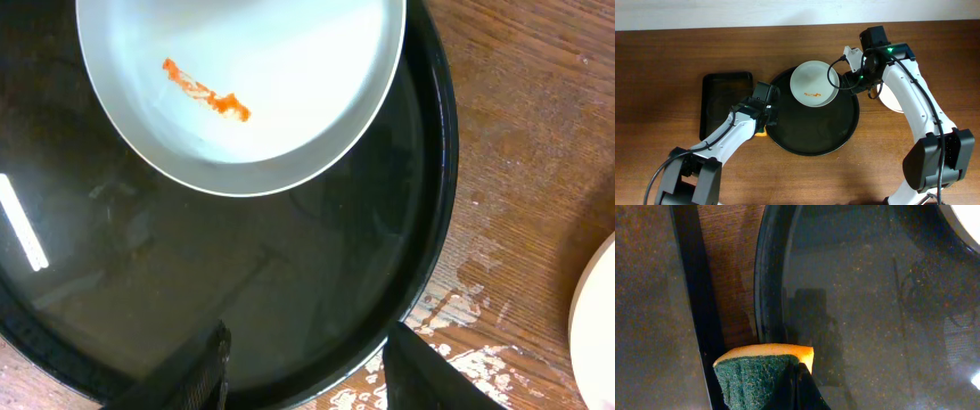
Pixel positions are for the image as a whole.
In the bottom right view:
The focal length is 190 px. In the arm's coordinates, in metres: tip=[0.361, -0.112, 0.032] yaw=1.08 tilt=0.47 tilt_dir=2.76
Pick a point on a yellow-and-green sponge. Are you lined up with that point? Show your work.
Yellow-and-green sponge: pixel (757, 372)
Spot straight below the gripper: (799, 355)
Gap right in the image ~ -0.021 m
Gap up in the image ~ -0.002 m
Image right, in the arm's axes = (cos(yaw), sin(yaw)) = (cos(1.08), sin(1.08)) = (0.471, 0.882)
Image up, in the arm's axes = (-sin(yaw), cos(yaw)) = (-0.882, 0.471)
Move = gap right * image right + gap up * image up = -0.021 * (0.471, 0.882) + (-0.002) * (-0.882, 0.471) = (-0.008, -0.019) m
New position = tip + move = (0.361, -0.112) + (-0.008, -0.019) = (0.353, -0.131) m
Distance to move = sqrt((-0.008)**2 + (-0.019)**2) = 0.021 m
Lined up (within 0.02 m)? 0.021 >= 0.02, so no
